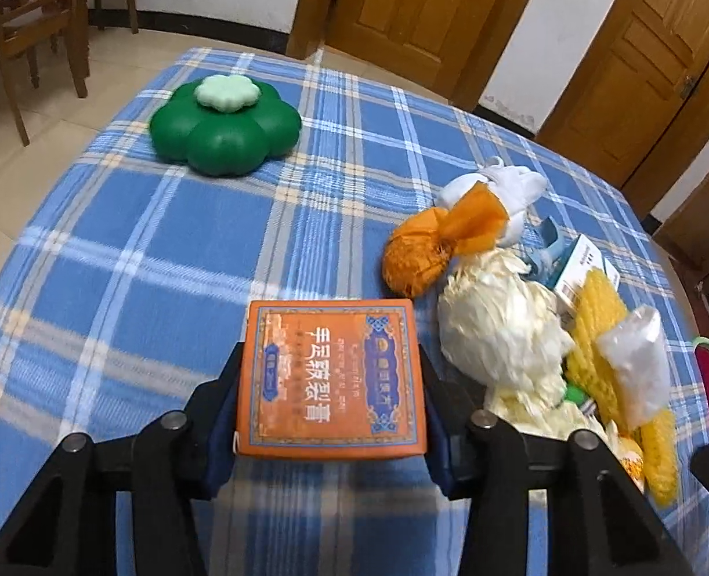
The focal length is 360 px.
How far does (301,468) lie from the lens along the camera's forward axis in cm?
12.1

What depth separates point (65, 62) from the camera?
1088mm

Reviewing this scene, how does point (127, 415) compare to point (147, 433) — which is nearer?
point (147, 433)

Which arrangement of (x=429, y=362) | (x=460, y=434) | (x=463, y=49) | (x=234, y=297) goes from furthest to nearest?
(x=463, y=49) > (x=234, y=297) > (x=429, y=362) > (x=460, y=434)

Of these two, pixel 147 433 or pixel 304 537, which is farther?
pixel 304 537

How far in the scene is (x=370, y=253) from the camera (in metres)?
0.19

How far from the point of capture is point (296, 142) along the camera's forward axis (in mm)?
205

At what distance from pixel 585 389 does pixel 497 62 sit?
1.67m

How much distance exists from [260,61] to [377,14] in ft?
5.66

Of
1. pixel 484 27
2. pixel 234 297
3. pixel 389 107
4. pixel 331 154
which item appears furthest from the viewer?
pixel 484 27

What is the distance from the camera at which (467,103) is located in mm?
1527

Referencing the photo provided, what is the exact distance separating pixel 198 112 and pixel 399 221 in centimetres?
13.5

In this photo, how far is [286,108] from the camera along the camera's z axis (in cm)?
20.1

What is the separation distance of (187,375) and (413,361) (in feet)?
0.29

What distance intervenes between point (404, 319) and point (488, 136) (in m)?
0.30

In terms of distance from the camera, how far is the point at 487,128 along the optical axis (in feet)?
1.08

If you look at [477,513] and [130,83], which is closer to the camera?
[477,513]

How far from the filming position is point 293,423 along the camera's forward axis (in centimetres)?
8.1

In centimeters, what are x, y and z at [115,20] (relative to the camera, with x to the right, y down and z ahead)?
(-144.3, -160.2, 132.8)

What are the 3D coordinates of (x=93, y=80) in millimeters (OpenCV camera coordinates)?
(-1153, -902, 1061)

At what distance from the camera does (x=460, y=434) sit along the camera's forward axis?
0.08 m

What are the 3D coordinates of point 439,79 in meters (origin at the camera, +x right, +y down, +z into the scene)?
(0.476, -1.113, 1.649)

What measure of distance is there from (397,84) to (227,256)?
180.8 centimetres
